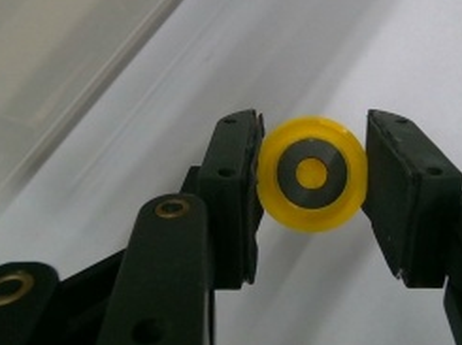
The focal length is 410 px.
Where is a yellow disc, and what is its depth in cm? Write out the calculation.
Position in the image: (308, 129)
Edges: (312, 117), (312, 230)
Size in pixels = 230 - 117 = 113 px
Actual size ~ 2.6 cm
Depth = focal length * actual size / size in pixels = 410 * 2.6 / 113 = 9.4 cm
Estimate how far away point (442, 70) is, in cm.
14.9
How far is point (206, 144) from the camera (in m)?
0.141
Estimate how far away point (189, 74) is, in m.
0.147
